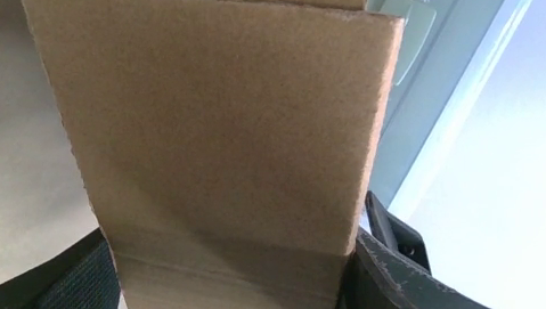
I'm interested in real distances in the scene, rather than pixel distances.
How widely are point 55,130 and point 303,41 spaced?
0.21 metres

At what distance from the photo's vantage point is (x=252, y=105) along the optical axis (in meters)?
0.09

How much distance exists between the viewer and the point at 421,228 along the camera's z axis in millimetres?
762

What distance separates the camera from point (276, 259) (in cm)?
11.9

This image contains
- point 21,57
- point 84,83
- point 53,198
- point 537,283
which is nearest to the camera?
point 84,83

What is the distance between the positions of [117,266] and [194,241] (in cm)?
2.5

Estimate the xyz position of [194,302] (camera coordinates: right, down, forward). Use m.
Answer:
(-0.022, 0.041, 0.137)

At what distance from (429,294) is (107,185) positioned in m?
0.07

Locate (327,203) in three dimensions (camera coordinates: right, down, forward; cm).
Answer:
(1.1, 1.0, 10.4)

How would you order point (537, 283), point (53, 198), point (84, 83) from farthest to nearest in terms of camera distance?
point (537, 283)
point (53, 198)
point (84, 83)

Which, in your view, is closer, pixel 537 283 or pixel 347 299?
pixel 347 299

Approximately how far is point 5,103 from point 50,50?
0.14m

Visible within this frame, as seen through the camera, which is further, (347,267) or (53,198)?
(53,198)

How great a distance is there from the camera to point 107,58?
0.09 metres

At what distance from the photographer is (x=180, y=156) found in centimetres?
10.0

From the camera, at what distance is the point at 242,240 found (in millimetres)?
115

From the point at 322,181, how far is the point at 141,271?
59 mm

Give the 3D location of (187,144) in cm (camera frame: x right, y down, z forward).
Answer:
(-1.7, -0.2, 9.8)

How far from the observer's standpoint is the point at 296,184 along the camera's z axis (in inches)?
3.98

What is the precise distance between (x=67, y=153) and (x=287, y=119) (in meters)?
0.22

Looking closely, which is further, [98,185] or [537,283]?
[537,283]

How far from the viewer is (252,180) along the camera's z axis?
10.2 cm

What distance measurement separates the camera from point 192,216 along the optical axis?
0.366ft
